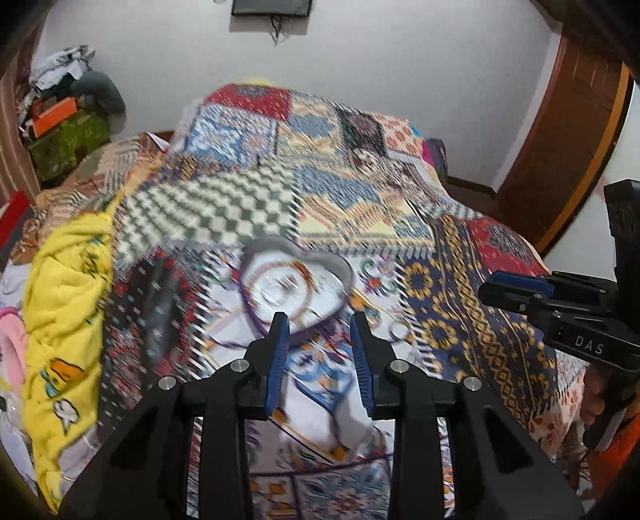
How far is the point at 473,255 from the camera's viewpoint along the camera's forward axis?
30.4cm

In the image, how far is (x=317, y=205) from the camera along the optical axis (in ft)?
0.937

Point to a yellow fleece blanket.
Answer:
(64, 296)

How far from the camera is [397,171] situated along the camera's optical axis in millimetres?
601

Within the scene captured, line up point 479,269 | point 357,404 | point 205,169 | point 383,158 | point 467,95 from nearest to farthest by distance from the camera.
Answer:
1. point 357,404
2. point 479,269
3. point 205,169
4. point 383,158
5. point 467,95

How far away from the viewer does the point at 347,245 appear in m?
0.266

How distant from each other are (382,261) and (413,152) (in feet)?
1.899

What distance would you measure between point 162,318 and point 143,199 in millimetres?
196

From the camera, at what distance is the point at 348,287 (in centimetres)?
20.9

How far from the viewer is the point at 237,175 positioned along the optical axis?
0.294 metres

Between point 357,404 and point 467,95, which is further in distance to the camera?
point 467,95

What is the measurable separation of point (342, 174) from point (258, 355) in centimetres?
36.7

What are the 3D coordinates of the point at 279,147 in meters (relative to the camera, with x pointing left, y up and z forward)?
(0.097, 0.255, 0.525)

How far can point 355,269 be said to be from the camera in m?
0.262

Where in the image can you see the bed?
(460,256)

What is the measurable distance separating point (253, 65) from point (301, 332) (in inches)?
55.45

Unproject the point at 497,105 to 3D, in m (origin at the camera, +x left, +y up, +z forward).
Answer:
(-1.318, 1.143, 1.216)

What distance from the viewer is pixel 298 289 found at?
0.671 feet

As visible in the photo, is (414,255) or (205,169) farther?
(205,169)
